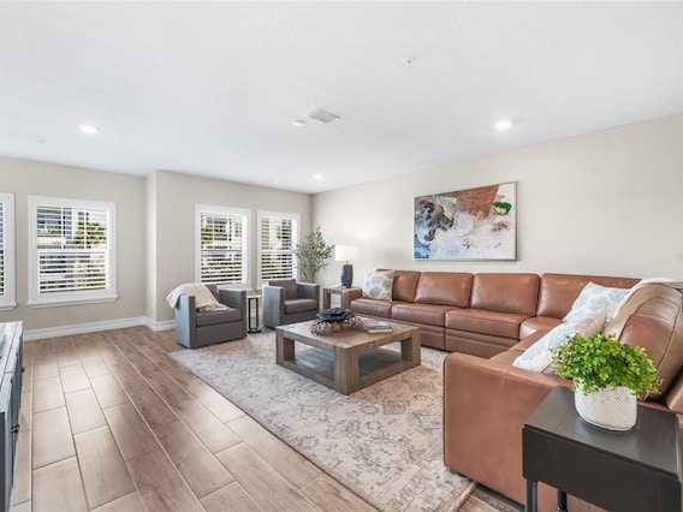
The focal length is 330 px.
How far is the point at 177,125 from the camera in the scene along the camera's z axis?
3.31 metres

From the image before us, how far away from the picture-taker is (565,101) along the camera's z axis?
2.92 metres

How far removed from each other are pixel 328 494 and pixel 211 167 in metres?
4.60

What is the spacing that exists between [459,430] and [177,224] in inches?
199

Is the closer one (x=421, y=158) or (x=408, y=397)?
(x=408, y=397)

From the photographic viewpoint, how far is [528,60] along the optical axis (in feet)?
7.49

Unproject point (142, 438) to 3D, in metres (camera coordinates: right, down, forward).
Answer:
(-1.34, 1.22, 2.16)

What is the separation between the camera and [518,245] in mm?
4292

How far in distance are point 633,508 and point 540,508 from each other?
0.57m

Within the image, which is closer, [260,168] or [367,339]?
[367,339]

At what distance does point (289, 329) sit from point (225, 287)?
2554 millimetres

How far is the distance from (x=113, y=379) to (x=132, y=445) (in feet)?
4.48

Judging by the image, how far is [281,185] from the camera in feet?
20.7

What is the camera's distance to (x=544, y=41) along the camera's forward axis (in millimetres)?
2080

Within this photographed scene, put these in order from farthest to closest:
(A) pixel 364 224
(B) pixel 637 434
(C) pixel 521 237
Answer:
(A) pixel 364 224
(C) pixel 521 237
(B) pixel 637 434

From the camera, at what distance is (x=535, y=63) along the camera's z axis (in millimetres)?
2312

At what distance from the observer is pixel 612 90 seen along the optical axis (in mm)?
2740

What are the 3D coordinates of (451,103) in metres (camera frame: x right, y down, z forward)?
(0.98, -1.36, 2.93)

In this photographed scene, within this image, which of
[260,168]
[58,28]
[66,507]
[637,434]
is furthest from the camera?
[260,168]

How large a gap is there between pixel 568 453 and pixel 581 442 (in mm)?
59

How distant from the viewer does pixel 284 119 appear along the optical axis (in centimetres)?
321

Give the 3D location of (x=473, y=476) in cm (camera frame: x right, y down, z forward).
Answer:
(68, 114, 170)

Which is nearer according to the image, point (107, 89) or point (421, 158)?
point (107, 89)
